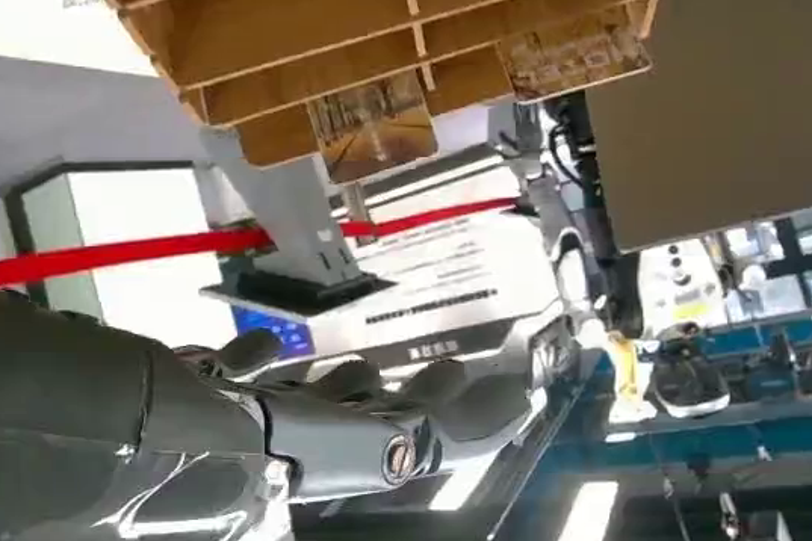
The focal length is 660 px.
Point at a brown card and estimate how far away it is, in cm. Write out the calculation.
Pixel: (371, 121)
Endpoints: (319, 145), (426, 112)
Size in the image = sqrt((426 - 319)^2 + (145 - 112)^2) = 112 px
Physical size ≈ 5.4 cm
Depth = focal length * physical size / size in the image = 660 * 5.4 / 112 = 31.8 cm
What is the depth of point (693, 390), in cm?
204.9
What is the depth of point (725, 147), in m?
0.36
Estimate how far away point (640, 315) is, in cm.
199.0
